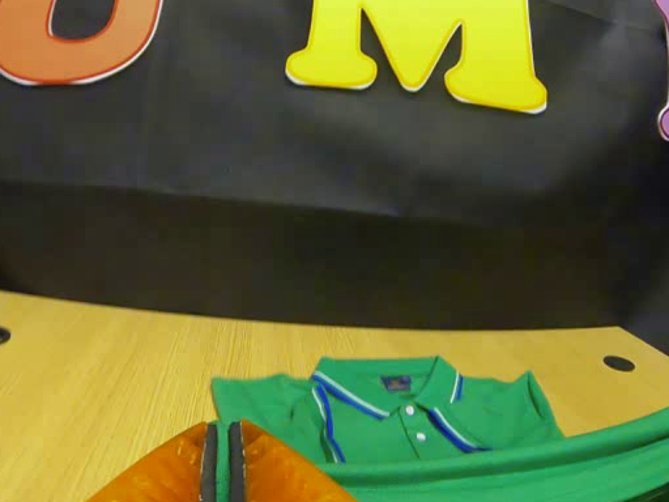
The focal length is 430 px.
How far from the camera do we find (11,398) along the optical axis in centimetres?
25.9

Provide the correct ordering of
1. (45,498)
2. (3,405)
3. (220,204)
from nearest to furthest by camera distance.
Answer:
(45,498), (3,405), (220,204)

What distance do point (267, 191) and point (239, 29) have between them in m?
0.214

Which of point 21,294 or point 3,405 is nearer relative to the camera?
point 3,405

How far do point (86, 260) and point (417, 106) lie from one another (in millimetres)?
444

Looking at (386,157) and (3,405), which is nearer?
(3,405)

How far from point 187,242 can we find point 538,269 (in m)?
0.460

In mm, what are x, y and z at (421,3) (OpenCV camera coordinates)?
(128, -335, 422)

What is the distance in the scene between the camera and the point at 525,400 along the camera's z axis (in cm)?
37.8

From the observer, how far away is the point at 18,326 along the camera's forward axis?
38.1 centimetres

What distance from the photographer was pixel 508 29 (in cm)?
44.3

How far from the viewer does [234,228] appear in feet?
1.497

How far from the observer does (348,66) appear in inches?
16.82

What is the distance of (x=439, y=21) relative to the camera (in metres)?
0.430

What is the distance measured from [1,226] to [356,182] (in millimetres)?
444

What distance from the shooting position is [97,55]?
1.240 ft

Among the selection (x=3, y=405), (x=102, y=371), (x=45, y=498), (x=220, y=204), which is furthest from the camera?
(x=220, y=204)

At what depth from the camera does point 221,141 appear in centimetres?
42.5

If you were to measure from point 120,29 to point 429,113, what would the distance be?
1.218 ft

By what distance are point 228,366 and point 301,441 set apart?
0.133 metres

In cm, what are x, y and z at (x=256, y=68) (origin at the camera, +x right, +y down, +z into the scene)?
(-7.4, -22.7, 41.4)

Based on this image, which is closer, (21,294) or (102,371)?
(102,371)

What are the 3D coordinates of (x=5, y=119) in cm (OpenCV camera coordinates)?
(-38.6, -19.3, 37.1)
